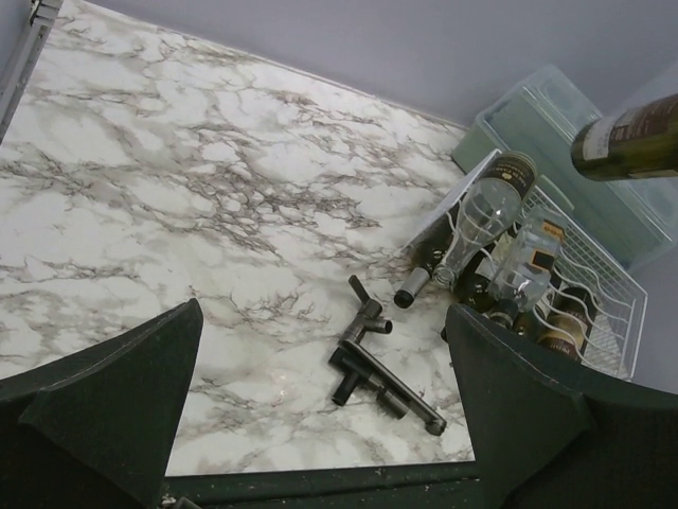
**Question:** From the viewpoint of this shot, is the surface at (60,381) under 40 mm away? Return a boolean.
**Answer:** False

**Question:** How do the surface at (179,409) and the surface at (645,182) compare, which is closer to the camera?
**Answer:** The surface at (179,409).

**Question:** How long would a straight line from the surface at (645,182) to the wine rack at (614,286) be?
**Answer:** Approx. 212 mm.

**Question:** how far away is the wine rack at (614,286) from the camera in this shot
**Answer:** Approx. 746 mm.

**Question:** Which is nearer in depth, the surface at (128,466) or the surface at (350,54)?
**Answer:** The surface at (128,466).

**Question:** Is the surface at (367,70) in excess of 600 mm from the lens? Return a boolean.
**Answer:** True

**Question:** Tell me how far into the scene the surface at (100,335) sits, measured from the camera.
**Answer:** Approx. 468 mm.

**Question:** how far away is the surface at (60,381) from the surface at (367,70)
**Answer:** Approx. 881 mm.

